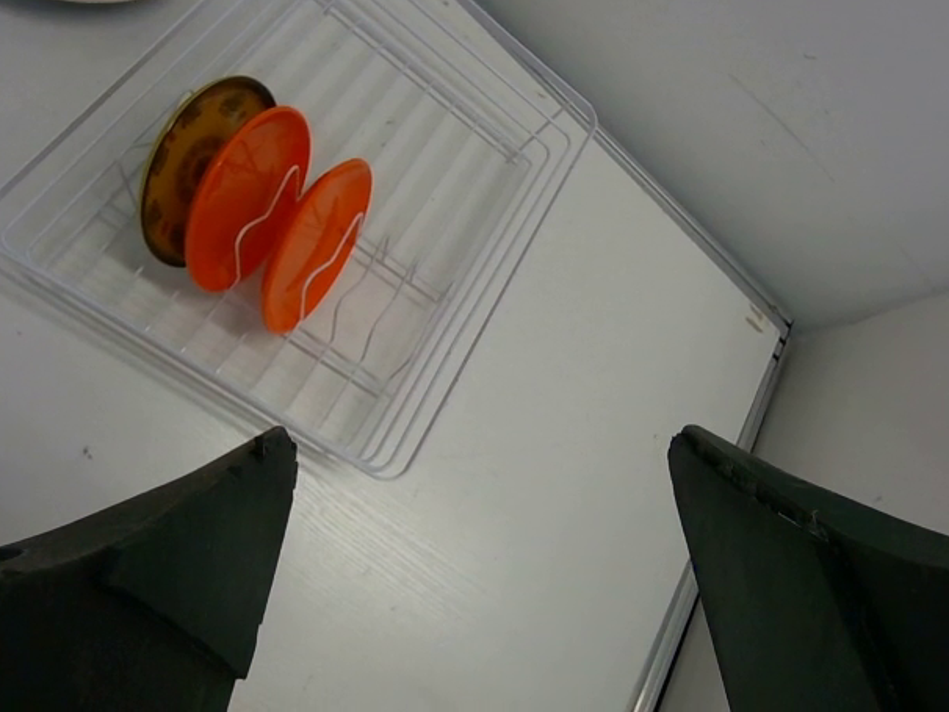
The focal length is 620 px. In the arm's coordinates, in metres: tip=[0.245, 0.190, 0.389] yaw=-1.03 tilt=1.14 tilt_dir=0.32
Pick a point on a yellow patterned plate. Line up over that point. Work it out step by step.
Yellow patterned plate: at (218, 110)
Spot straight below the gripper: (260, 479)
Error right in the image ~ -0.062 m
Error up in the image ~ 0.243 m
Image right, in the arm's axes = (cos(yaw), sin(yaw)) = (cos(-1.03), sin(-1.03)) = (0.515, -0.857)
Image up, in the arm's axes = (-sin(yaw), cos(yaw)) = (0.857, 0.515)
Move = error right * image right + error up * image up = -0.062 * (0.515, -0.857) + 0.243 * (0.857, 0.515) = (0.176, 0.178) m
New position = tip + move = (0.245, 0.190) + (0.176, 0.178) = (0.421, 0.368) m
Distance to move = sqrt(0.176**2 + 0.178**2) = 0.250 m
Already lined up (within 0.02 m)? 0.250 >= 0.02, so no
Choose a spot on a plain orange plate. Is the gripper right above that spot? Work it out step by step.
Plain orange plate: at (252, 180)
Spot straight below the gripper: (260, 479)
Error right in the image ~ -0.034 m
Error up in the image ~ 0.208 m
Image right, in the arm's axes = (cos(yaw), sin(yaw)) = (cos(-1.03), sin(-1.03)) = (0.515, -0.857)
Image up, in the arm's axes = (-sin(yaw), cos(yaw)) = (0.857, 0.515)
Move = error right * image right + error up * image up = -0.034 * (0.515, -0.857) + 0.208 * (0.857, 0.515) = (0.161, 0.136) m
New position = tip + move = (0.245, 0.190) + (0.161, 0.136) = (0.406, 0.326) m
Distance to move = sqrt(0.161**2 + 0.136**2) = 0.211 m
Lined up (within 0.02 m)? 0.211 >= 0.02, so no
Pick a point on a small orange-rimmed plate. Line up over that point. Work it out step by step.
Small orange-rimmed plate: at (312, 254)
Spot straight below the gripper: (260, 479)
Error right in the image ~ 0.013 m
Error up in the image ~ 0.164 m
Image right, in the arm's axes = (cos(yaw), sin(yaw)) = (cos(-1.03), sin(-1.03)) = (0.515, -0.857)
Image up, in the arm's axes = (-sin(yaw), cos(yaw)) = (0.857, 0.515)
Move = error right * image right + error up * image up = 0.013 * (0.515, -0.857) + 0.164 * (0.857, 0.515) = (0.147, 0.073) m
New position = tip + move = (0.245, 0.190) + (0.147, 0.073) = (0.392, 0.263) m
Distance to move = sqrt(0.147**2 + 0.073**2) = 0.164 m
Already lined up (within 0.02 m)? 0.164 >= 0.02, so no
